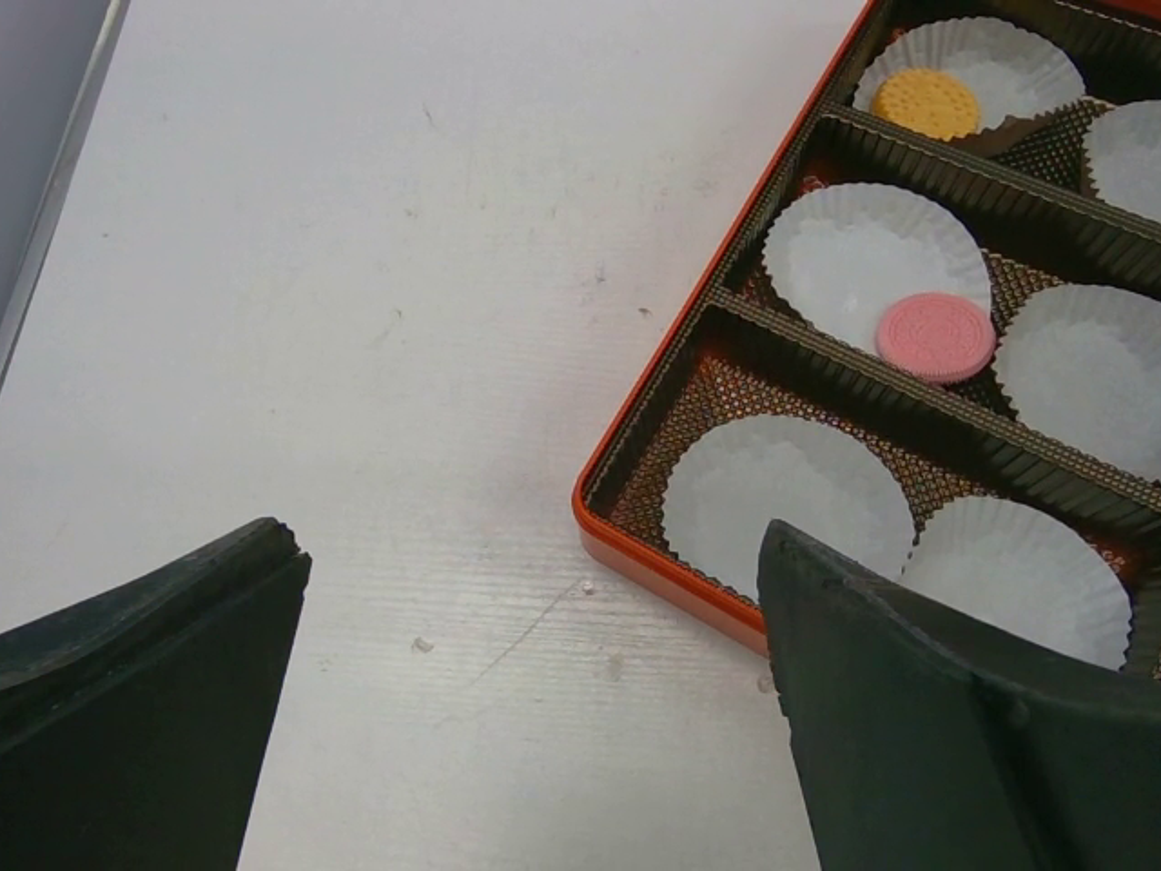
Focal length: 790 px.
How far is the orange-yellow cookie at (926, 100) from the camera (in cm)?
36.0
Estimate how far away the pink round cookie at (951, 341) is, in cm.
30.8
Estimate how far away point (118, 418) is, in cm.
37.0
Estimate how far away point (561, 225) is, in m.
0.381
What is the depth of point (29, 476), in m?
0.364
